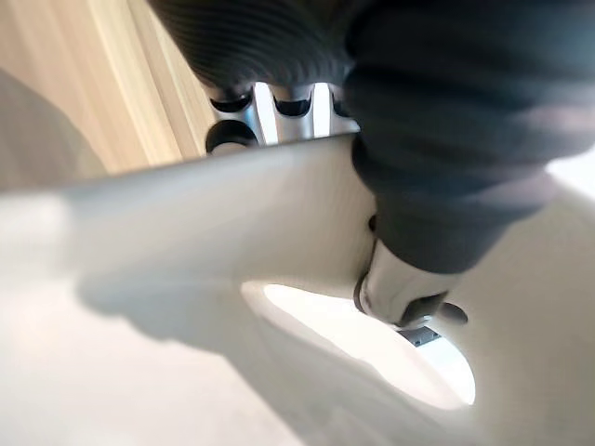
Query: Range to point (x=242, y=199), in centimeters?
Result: 7.9 cm
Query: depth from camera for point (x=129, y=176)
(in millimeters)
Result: 82 mm
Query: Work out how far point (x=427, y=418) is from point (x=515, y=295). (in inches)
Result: 2.1 in
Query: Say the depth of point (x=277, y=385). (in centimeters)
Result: 10.9 cm
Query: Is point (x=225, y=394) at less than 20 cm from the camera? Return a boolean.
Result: True
